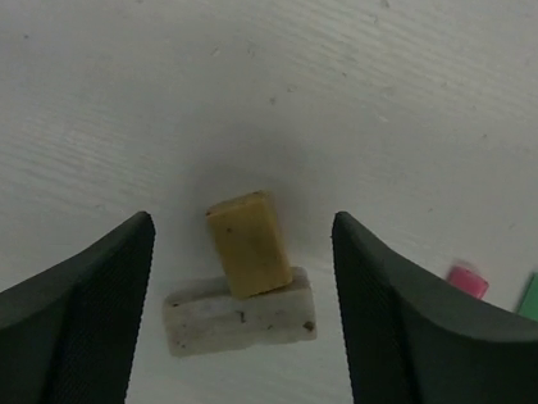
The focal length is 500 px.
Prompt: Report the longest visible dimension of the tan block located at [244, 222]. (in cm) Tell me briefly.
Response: Tip to tip, the tan block located at [244, 222] measures about 3.4 centimeters.

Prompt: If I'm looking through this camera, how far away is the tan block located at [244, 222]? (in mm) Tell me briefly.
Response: The tan block located at [244, 222] lies at roughly 168 millimeters from the camera.

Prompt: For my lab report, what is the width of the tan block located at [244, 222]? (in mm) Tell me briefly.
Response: To grasp the tan block located at [244, 222], the gripper must open about 22 millimeters.

